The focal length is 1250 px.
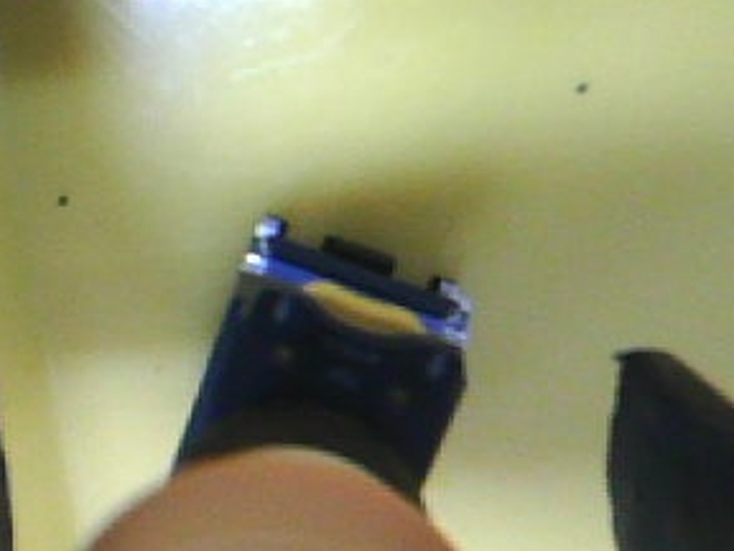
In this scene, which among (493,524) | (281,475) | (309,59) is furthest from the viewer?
(493,524)

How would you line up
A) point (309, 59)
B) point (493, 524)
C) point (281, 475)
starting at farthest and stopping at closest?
point (493, 524) > point (309, 59) > point (281, 475)

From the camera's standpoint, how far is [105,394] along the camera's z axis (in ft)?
0.62

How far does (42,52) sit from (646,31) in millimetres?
84

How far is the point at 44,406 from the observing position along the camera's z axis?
0.613 feet

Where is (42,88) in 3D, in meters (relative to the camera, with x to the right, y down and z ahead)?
(-0.046, -0.026, 0.174)

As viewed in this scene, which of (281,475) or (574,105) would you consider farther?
(574,105)

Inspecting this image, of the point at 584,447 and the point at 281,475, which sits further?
the point at 584,447

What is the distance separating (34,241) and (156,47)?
0.112 feet

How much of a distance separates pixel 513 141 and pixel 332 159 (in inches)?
1.00

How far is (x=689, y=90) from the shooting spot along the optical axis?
17.2 centimetres

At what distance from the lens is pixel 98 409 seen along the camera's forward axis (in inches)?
7.46

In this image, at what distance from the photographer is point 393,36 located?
171 millimetres

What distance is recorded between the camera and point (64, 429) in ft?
0.62

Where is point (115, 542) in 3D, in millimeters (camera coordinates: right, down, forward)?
(-22, 23, 111)

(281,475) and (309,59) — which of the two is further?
(309,59)

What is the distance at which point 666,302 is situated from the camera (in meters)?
0.18

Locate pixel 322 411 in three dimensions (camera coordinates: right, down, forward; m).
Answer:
(-0.006, 0.016, 0.156)

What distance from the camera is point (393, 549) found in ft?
0.35

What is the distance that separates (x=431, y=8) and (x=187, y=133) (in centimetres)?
3.9

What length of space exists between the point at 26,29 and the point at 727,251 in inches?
4.04

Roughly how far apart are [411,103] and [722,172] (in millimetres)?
43

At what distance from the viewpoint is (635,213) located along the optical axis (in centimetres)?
17.8
